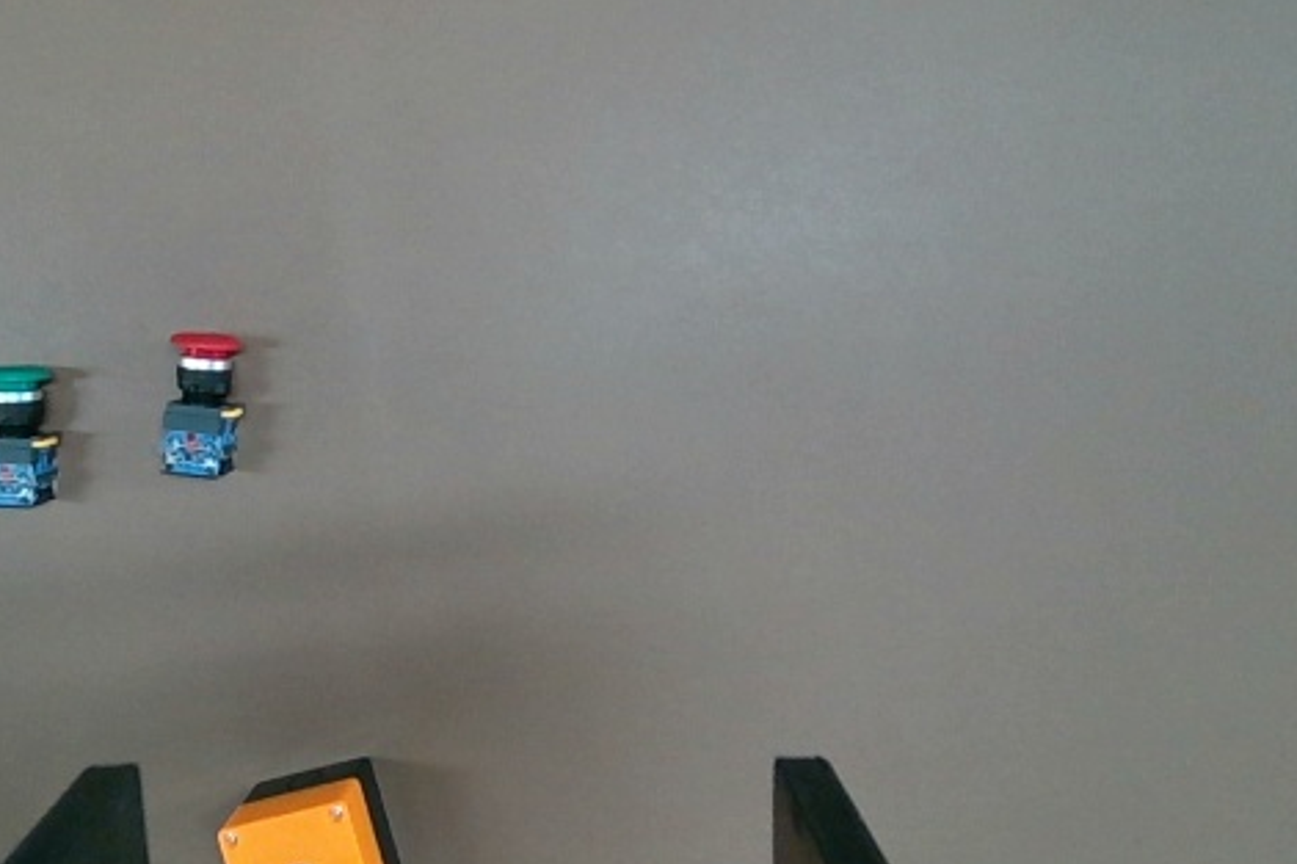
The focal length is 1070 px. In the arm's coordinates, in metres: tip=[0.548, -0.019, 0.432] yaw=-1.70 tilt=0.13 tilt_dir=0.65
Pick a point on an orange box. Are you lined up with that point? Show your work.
Orange box: pixel (313, 862)
Where the gripper would land: (574, 475)
Offset right in the image ≈ -0.136 m
Offset up in the image ≈ -0.195 m
Image right, in the arm's axes = (cos(yaw), sin(yaw)) = (cos(-1.70), sin(-1.70)) = (-0.129, -0.992)
Image up, in the arm's axes = (-sin(yaw), cos(yaw)) = (0.992, -0.129)
Move = offset right × image right + offset up × image up = -0.136 × (-0.129, -0.992) + (-0.195) × (0.992, -0.129) = (-0.176, 0.160) m
New position = tip + move = (0.548, -0.019) + (-0.176, 0.160) = (0.372, 0.141) m
Distance to move = √((-0.176)² + 0.160²) = 0.238 m
Lined up (within 0.02 m)? 0.238 ≥ 0.02, so no
